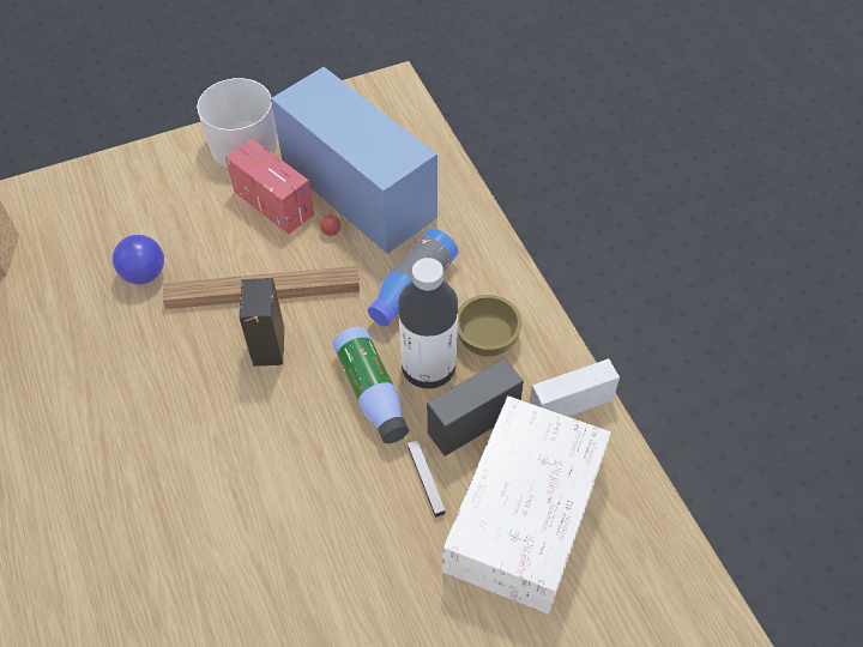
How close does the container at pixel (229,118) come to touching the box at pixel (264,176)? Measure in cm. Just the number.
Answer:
1
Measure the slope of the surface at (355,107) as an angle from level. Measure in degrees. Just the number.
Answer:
0
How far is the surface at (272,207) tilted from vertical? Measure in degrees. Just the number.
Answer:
0
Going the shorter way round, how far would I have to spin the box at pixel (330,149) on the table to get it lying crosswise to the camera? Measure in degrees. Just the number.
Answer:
47
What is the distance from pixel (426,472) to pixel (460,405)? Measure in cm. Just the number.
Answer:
8
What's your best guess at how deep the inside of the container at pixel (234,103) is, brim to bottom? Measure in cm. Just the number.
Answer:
7
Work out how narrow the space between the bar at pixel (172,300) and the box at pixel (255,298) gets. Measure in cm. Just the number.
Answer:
4
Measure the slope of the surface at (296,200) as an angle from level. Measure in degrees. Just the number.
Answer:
90
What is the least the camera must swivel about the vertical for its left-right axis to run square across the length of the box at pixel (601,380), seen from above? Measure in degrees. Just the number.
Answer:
69
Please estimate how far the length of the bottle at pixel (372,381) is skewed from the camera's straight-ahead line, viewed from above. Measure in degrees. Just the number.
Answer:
24
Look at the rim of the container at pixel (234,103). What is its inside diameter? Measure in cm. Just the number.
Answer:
9
